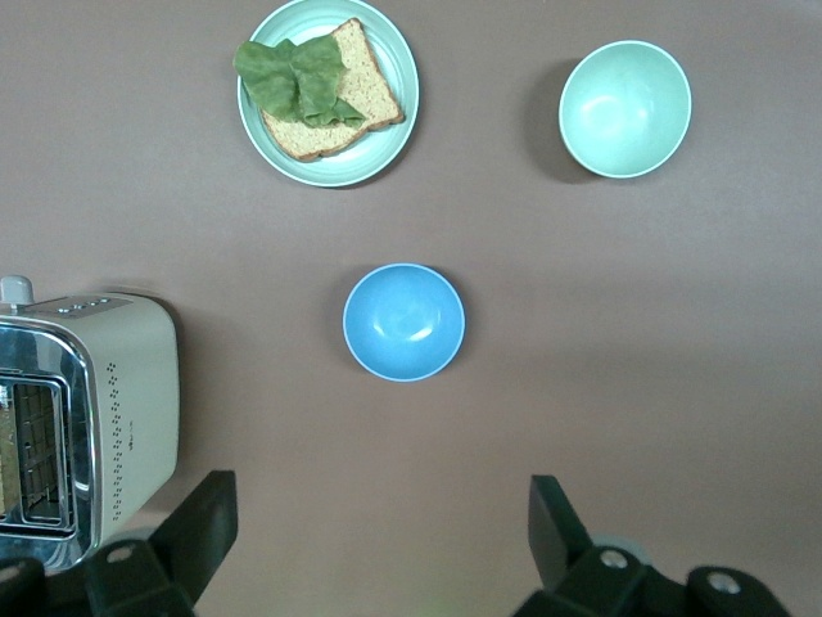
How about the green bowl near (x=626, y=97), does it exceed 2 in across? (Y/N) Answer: Y.
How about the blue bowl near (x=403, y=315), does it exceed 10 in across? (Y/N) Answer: N.
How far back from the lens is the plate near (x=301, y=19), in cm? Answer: 53.9 cm.
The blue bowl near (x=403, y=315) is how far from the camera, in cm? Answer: 59.8 cm.
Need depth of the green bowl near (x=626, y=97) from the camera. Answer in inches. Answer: 21.4 in.
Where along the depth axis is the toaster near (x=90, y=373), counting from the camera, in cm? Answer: 45.2 cm.
